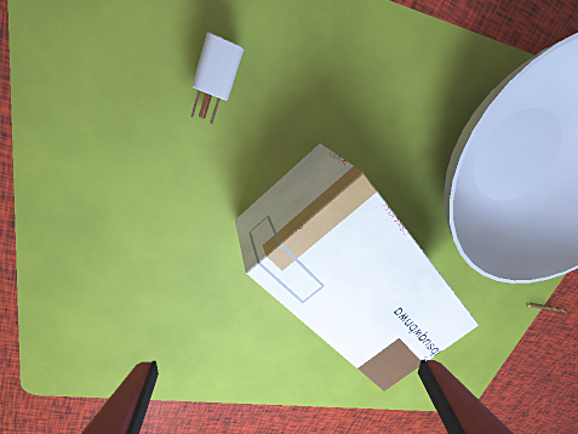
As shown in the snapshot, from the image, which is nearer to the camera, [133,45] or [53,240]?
[133,45]

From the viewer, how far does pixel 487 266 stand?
302mm

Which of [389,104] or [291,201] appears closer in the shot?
[291,201]

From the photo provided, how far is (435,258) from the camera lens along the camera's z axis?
1.130 feet

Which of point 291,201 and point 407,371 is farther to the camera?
point 407,371

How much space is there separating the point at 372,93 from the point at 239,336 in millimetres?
243

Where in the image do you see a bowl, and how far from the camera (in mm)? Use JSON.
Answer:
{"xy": [556, 158], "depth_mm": 323}

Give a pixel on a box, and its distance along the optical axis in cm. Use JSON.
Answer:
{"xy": [350, 269], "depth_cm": 22.5}

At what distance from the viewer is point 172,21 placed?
0.219 meters

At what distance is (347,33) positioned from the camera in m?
0.247

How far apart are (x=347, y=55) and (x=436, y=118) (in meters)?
0.090

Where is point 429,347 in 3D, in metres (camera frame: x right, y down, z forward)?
(0.107, 0.101, 0.271)

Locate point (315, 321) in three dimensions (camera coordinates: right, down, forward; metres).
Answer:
(0.018, 0.072, 0.236)

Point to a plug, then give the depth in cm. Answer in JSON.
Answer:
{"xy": [216, 72], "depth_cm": 20.4}

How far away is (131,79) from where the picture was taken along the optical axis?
0.226m

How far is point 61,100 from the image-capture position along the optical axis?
22.0 centimetres

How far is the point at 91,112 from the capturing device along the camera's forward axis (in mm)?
227

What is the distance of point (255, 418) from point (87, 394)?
0.590ft

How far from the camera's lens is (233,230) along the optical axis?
28.5cm

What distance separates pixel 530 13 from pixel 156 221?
31.5cm
